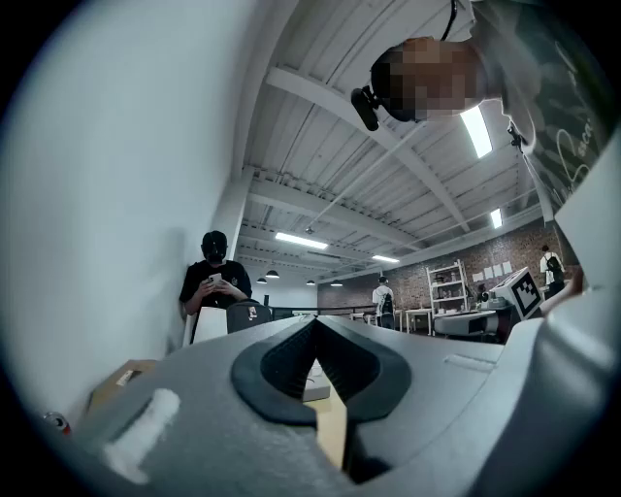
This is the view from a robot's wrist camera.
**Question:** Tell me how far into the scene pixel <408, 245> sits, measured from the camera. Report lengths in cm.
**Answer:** About 378.6 cm from the camera.

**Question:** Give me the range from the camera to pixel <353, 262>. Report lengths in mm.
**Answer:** 5272 mm, roughly.

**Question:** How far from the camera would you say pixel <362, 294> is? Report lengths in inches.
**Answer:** Depth: 198.9 in.

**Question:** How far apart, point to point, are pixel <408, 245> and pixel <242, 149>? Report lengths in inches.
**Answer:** ~173.8 in

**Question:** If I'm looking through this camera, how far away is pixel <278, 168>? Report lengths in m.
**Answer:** It's about 2.053 m away.

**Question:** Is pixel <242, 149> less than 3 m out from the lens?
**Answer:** yep

